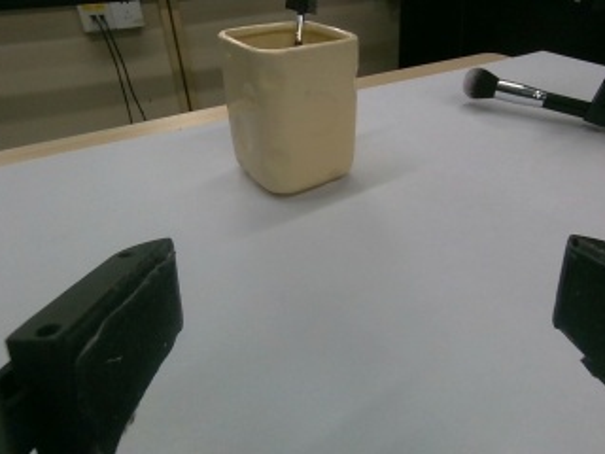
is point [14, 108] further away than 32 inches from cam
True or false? true
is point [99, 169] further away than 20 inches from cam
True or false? false
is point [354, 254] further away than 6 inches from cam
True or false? true
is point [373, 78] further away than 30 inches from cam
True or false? false
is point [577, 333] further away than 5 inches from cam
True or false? false
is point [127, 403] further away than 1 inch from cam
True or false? true
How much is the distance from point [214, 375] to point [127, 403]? approx. 5.0 inches
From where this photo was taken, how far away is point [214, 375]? approx. 7.7 inches
